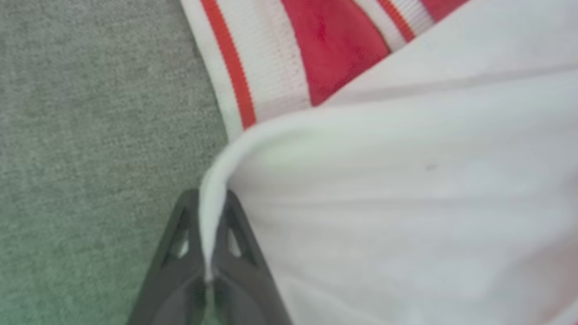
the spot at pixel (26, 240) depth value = 9 cm
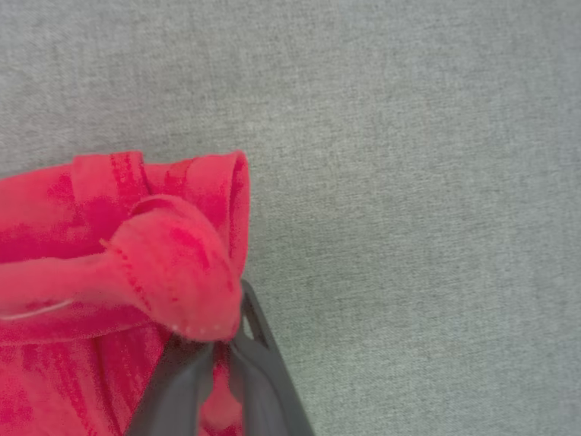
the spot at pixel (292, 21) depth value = 16 cm
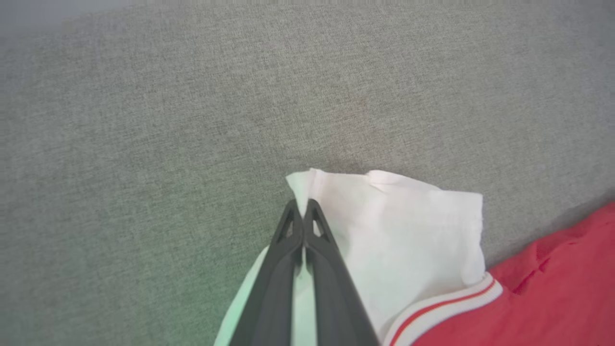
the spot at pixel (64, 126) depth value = 12 cm
